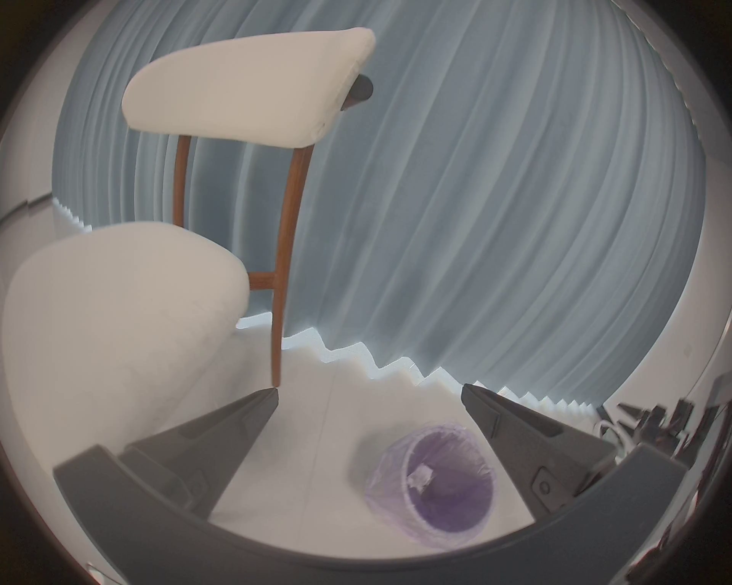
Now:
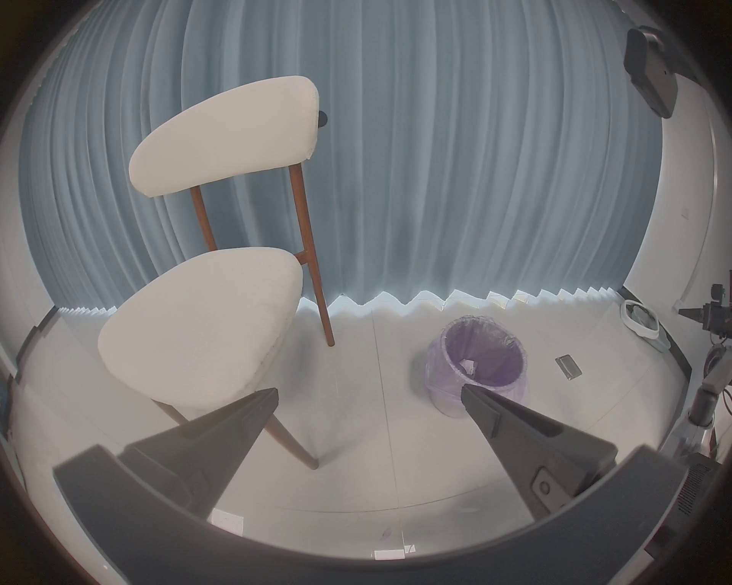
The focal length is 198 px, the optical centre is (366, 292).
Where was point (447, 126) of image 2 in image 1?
[506, 188]
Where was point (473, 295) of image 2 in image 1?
[457, 380]
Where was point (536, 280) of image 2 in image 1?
[527, 382]
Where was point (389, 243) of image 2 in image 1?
[388, 294]
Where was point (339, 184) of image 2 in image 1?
[358, 205]
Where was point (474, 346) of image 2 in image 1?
[440, 457]
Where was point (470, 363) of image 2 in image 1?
[428, 472]
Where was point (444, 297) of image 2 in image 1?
[425, 373]
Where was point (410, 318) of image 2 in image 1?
[378, 385]
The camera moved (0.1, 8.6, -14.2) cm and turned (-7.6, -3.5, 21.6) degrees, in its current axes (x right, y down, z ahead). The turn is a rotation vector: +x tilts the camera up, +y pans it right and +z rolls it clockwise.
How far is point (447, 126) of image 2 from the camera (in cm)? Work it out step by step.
Match in image 1: (506, 188)
Lens distortion: too large to triangulate
Estimated depth: about 52.2 cm
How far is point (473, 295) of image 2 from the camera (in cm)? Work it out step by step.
Match in image 1: (457, 380)
Lens distortion: too large to triangulate
Estimated depth: about 95.2 cm
